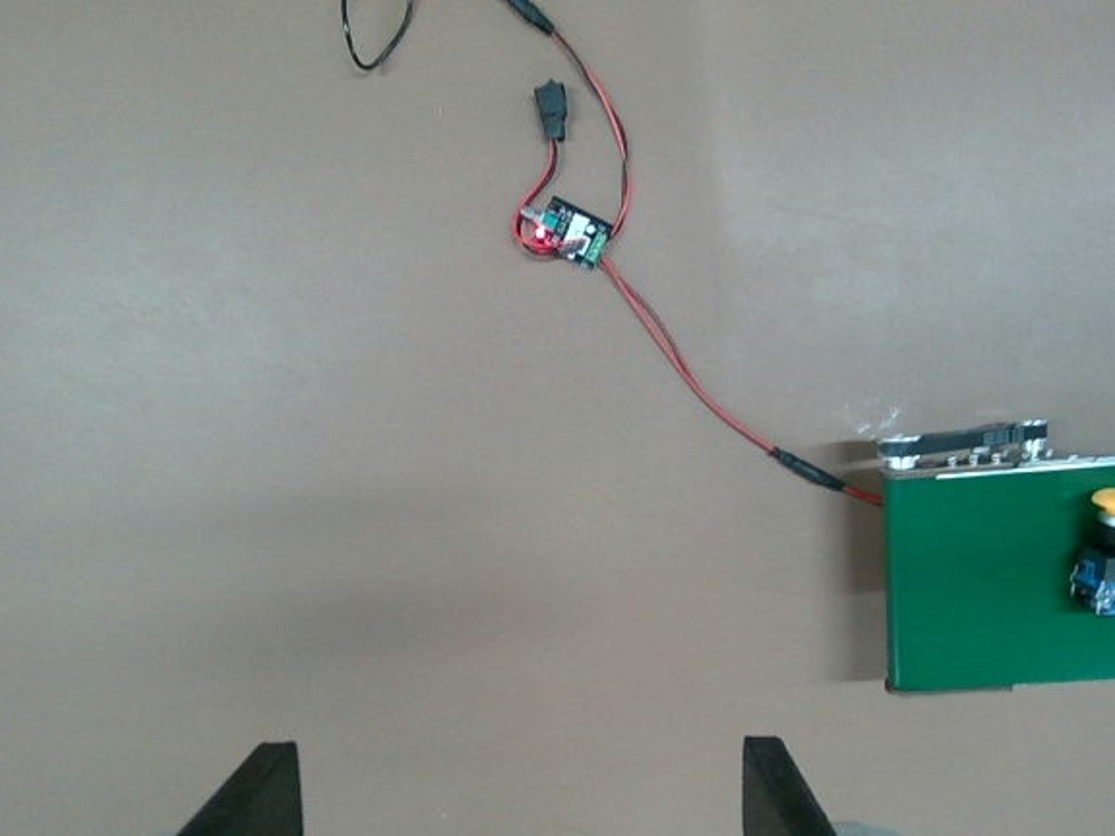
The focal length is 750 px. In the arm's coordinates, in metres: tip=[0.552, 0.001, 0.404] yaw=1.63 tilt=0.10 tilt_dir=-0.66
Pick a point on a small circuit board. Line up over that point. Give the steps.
Small circuit board: at (577, 233)
Spot straight below the gripper: (596, 465)
Error right in the image ~ -0.011 m
Error up in the image ~ 0.170 m
Image right, in the arm's axes = (cos(yaw), sin(yaw)) = (cos(1.63), sin(1.63)) = (-0.059, 0.998)
Image up, in the arm's axes = (-sin(yaw), cos(yaw)) = (-0.998, -0.059)
Move = error right * image right + error up * image up = -0.011 * (-0.059, 0.998) + 0.170 * (-0.998, -0.059) = (-0.169, -0.021) m
Goal = tip + move = (0.552, 0.001) + (-0.169, -0.021) = (0.383, -0.020) m
Distance to move = sqrt((-0.169)**2 + (-0.021)**2) = 0.170 m
Lined up before moving (within 0.02 m)? 0.170 >= 0.02, so no
